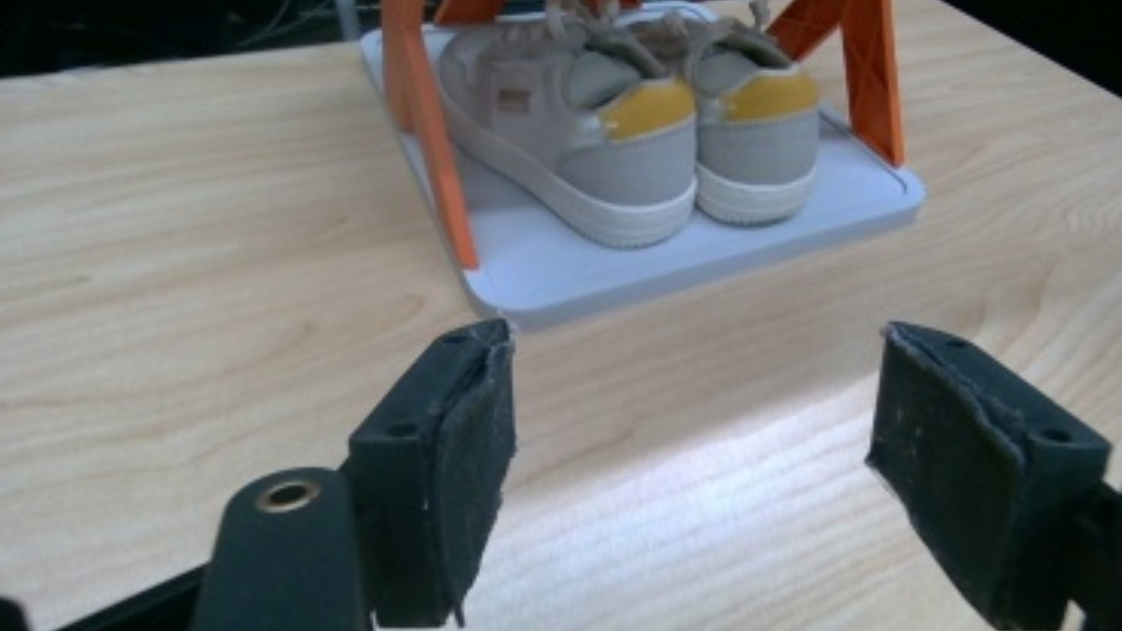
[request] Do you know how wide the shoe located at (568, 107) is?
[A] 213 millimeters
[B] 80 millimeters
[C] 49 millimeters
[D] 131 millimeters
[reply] [B]
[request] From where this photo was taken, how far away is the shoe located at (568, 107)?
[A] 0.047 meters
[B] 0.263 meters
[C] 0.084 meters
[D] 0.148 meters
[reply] [B]
